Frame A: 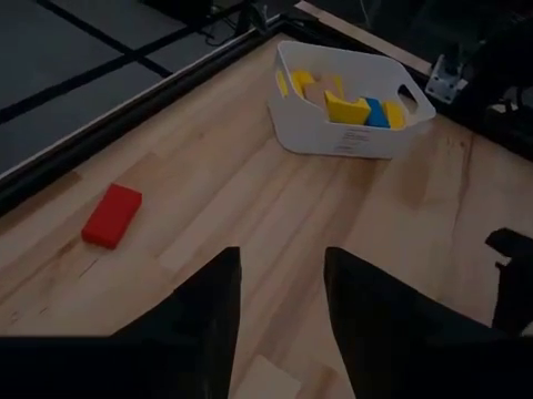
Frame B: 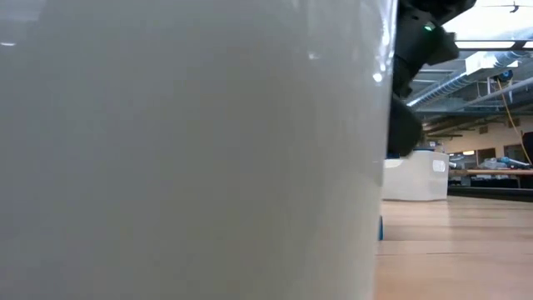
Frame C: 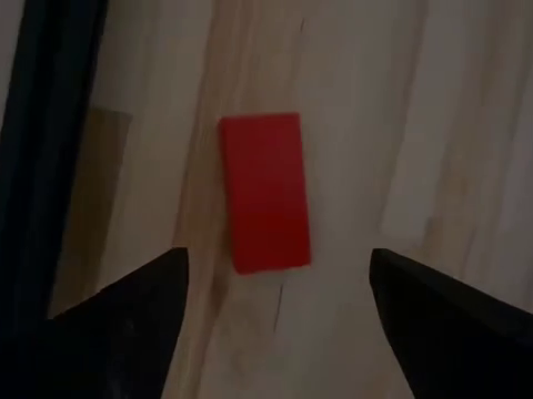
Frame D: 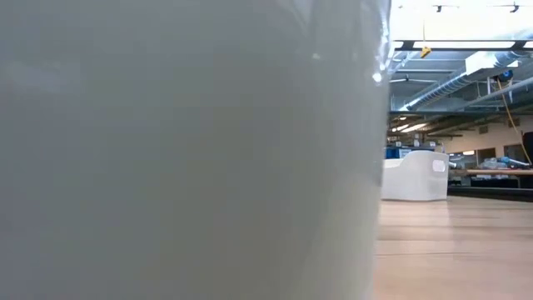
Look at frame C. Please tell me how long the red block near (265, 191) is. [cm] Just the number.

5.8

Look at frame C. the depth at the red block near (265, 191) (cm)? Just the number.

13.6

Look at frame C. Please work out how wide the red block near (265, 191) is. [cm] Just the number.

3.1

